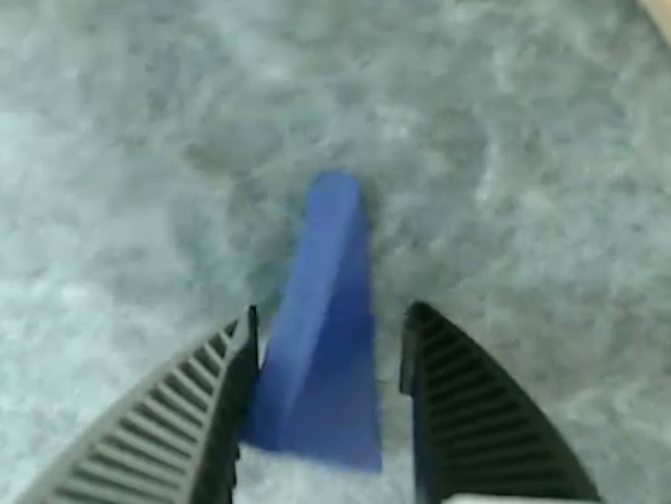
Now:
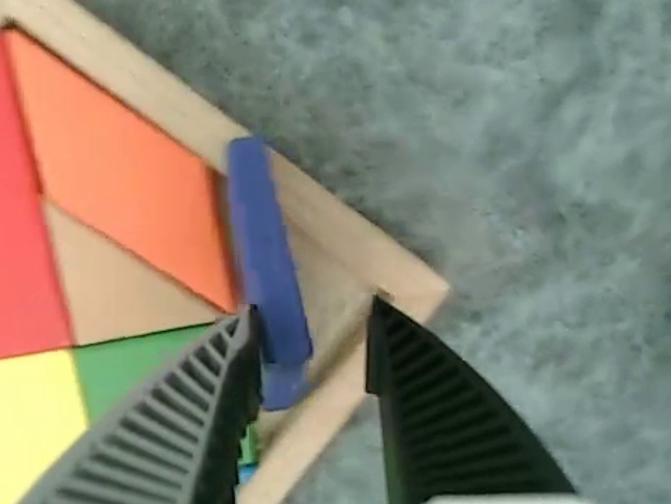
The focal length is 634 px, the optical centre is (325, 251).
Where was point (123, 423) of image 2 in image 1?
on the gripper
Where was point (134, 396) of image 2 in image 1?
on the gripper
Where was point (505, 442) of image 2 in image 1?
on the gripper
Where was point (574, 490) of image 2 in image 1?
on the gripper
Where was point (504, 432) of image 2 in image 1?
on the gripper
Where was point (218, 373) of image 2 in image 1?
on the gripper
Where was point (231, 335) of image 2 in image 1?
on the gripper
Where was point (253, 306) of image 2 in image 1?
on the gripper
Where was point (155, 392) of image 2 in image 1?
on the gripper
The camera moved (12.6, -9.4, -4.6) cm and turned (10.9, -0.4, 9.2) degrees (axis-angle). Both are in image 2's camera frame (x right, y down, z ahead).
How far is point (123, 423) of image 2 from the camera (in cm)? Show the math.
Match in image 1: it moves with the camera, so can't triangulate
Estimated depth ≈ 9.4 cm
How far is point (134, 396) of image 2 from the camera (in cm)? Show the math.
Match in image 1: it moves with the camera, so can't triangulate
Estimated depth ≈ 9.9 cm
